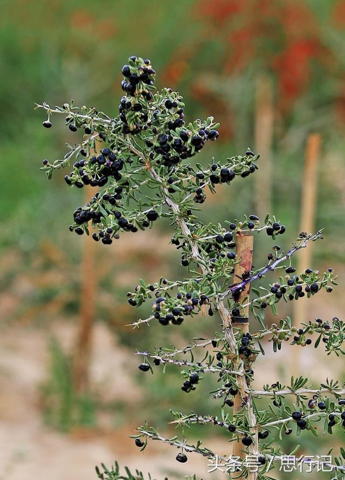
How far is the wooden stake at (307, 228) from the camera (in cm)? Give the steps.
Endpoints: (314, 132), (299, 323)
Actual size ≈ 39.5 cm
Apparent size = √((314 − 299)² + (323 − 132)²) = 192 px
Focal length ≈ 2410 px
Depth = focal length × actual size / apparent size = 2410 × 39.5 / 192 = 495.8 cm
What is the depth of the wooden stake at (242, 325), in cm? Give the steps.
Endpoints: (244, 234), (234, 455)
Actual size ≈ 19.3 cm
Apparent size = √((244 − 234)² + (455 − 234)²) = 221 px
Depth = focal length × actual size / apparent size = 2410 × 19.3 / 221 = 210.5 cm
